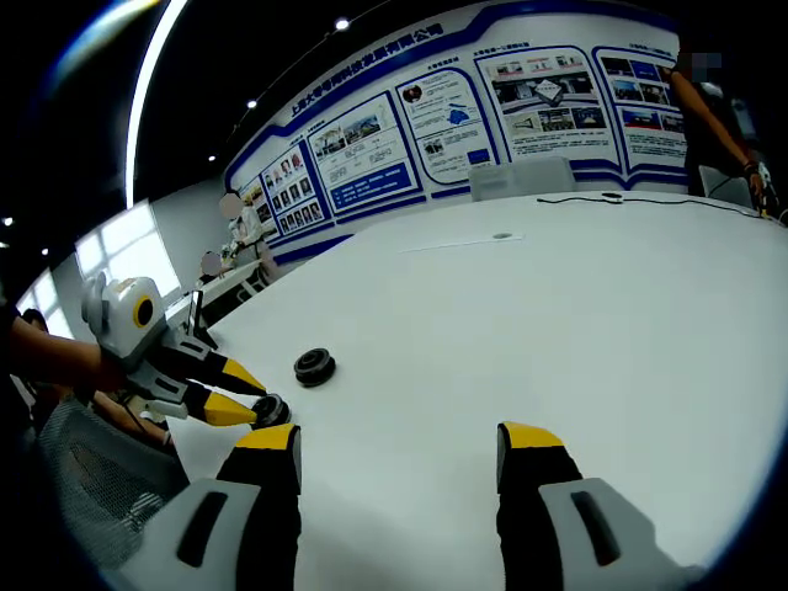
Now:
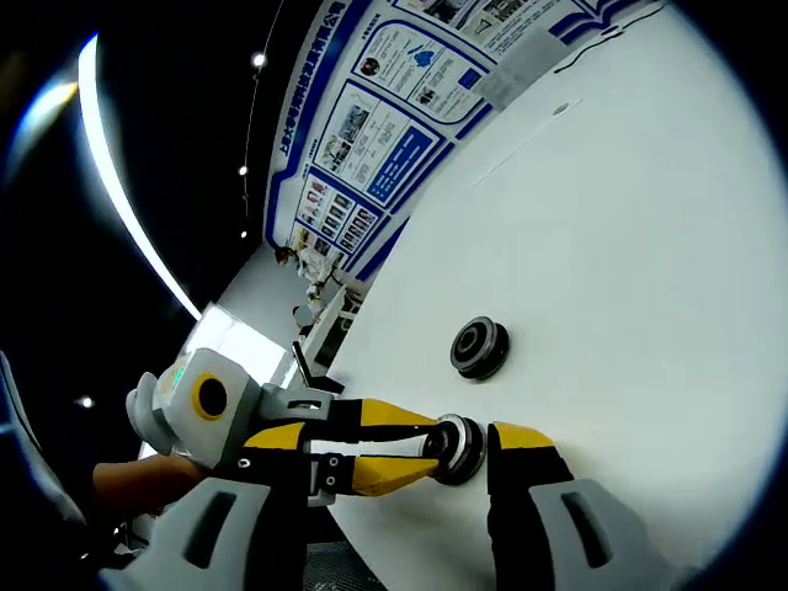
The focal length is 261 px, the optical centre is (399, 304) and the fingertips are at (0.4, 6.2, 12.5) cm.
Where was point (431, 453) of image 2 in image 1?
[256, 409]
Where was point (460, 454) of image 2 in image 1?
[272, 416]
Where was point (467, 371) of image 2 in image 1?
[299, 375]
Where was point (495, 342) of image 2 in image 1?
[323, 367]
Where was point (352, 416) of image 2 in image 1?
[218, 365]
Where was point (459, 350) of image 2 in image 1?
[302, 361]
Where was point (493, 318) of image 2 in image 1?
[331, 353]
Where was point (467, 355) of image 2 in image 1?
[304, 366]
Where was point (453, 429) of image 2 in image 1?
[273, 402]
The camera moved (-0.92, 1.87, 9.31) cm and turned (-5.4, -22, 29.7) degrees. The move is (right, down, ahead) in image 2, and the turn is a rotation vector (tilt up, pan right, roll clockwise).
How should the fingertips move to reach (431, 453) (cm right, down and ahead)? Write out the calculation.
Match in image 1: (256, 409)
Lens distortion: too large to triangulate
Depth ≈ 13.5 cm
Right of the camera ≈ 1.9 cm
Down from the camera ≈ 8.8 cm
From the fingertips = (right, down, depth) - fingertips = (1.9, 8.8, 13.5) - (0.4, 6.2, 12.5) = (1.5, 2.6, 1.0) cm
Would the fingertips close on that exact spot? no
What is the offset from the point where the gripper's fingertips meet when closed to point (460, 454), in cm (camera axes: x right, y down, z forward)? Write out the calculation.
Match in image 1: (272, 416)
Lens distortion: too large to triangulate
Depth ≈ 11.9 cm
Right of the camera ≈ 3.3 cm
Down from the camera ≈ 7.9 cm
From the fingertips = (right, down, depth) - fingertips = (3.3, 7.9, 11.9) - (0.4, 6.2, 12.5) = (2.9, 1.7, -0.6) cm
Would the fingertips close on that exact spot? maybe
